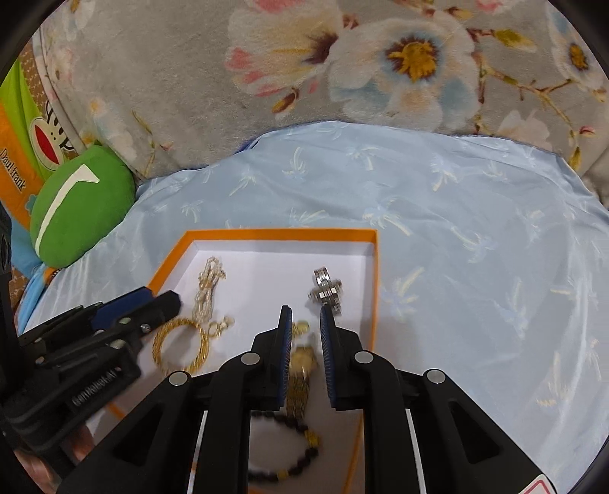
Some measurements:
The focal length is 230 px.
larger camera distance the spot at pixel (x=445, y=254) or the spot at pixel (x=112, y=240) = The spot at pixel (x=112, y=240)
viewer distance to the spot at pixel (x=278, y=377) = 72 millimetres
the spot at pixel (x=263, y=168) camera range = 314 millimetres
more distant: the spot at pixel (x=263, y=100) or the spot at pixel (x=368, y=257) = The spot at pixel (x=263, y=100)
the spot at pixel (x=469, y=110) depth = 232 millimetres
